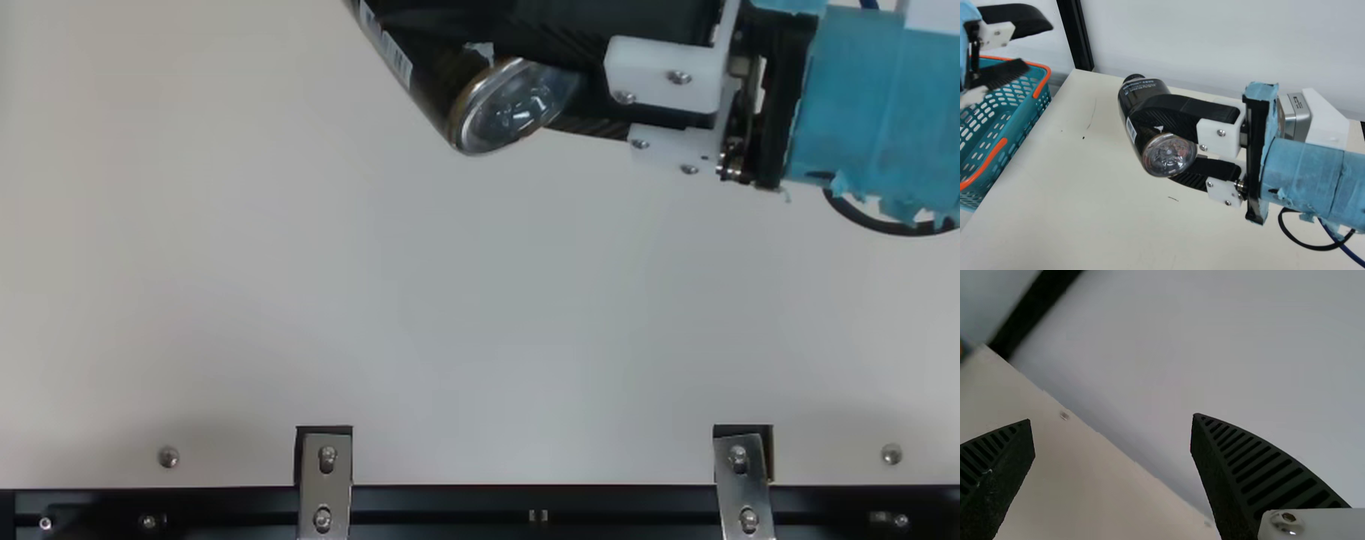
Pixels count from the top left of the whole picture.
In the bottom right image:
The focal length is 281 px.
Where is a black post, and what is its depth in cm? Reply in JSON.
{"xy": [1042, 303], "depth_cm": 45.9}
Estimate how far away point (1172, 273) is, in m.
0.408
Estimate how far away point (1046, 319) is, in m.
0.492
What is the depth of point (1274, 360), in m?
0.475
